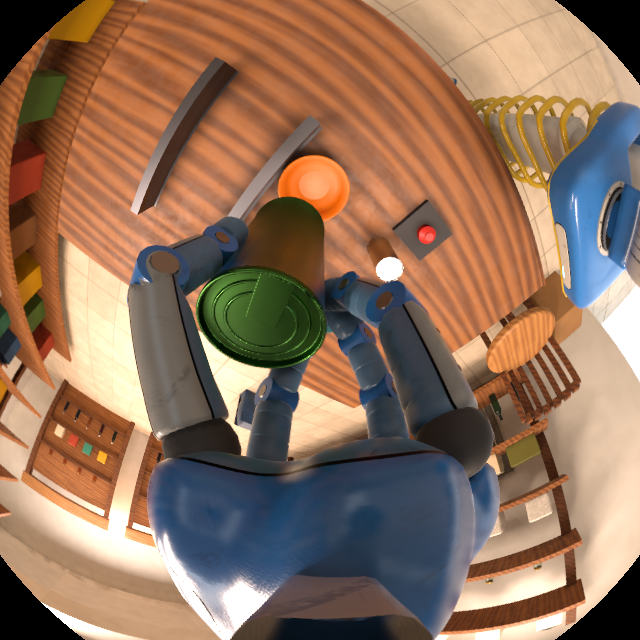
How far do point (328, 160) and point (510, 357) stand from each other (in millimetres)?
1756

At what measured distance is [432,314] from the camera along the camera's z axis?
68.4 centimetres

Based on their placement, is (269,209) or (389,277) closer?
(269,209)

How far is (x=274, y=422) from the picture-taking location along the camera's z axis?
0.102 meters

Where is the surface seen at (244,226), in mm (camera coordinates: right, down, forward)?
(-36, -44, 103)

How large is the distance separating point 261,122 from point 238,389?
97.99 inches

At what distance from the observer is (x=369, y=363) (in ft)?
0.396

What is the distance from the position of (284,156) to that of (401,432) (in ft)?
1.419

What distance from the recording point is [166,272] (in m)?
0.056

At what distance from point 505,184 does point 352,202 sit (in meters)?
0.408

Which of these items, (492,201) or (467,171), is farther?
(492,201)

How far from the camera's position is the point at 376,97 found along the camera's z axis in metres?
0.314

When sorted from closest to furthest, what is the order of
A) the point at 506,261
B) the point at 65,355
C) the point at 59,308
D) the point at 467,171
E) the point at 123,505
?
the point at 467,171 < the point at 506,261 < the point at 59,308 < the point at 65,355 < the point at 123,505

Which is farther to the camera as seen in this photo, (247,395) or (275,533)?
(247,395)

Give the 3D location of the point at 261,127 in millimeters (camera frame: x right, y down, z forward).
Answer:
(-116, -383, 358)

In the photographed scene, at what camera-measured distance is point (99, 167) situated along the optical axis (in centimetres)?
34.0

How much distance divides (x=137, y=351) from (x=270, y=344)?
6.9 cm

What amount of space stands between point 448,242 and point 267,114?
51.1 cm

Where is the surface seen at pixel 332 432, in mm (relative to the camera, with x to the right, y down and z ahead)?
(181, 1626, 3197)

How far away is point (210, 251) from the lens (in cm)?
7.7

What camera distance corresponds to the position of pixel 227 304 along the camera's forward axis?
0.094m

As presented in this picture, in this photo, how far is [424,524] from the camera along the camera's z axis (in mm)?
20

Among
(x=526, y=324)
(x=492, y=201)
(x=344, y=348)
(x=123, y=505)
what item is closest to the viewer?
(x=344, y=348)
